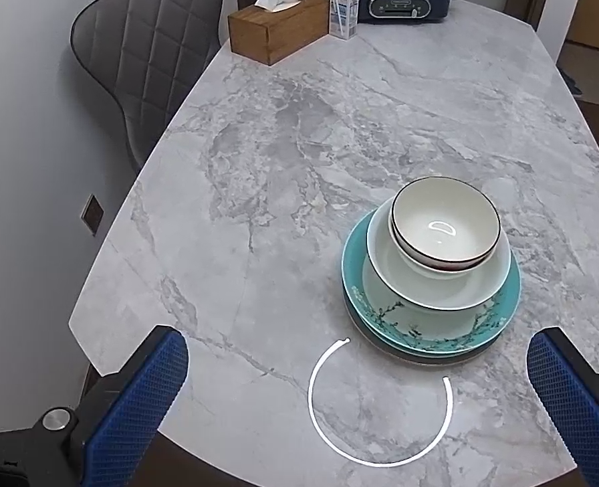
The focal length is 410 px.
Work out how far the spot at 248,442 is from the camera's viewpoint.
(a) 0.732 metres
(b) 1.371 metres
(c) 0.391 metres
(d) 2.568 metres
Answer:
(c) 0.391 metres
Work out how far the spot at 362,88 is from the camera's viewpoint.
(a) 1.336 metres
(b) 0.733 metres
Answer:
(b) 0.733 metres
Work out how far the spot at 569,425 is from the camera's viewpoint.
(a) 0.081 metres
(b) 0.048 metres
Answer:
(a) 0.081 metres
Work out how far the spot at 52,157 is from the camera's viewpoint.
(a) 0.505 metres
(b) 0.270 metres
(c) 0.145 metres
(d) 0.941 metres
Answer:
(d) 0.941 metres
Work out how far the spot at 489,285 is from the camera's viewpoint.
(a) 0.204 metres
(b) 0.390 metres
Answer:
(b) 0.390 metres
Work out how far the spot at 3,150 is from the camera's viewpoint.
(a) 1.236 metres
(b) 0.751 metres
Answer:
(b) 0.751 metres
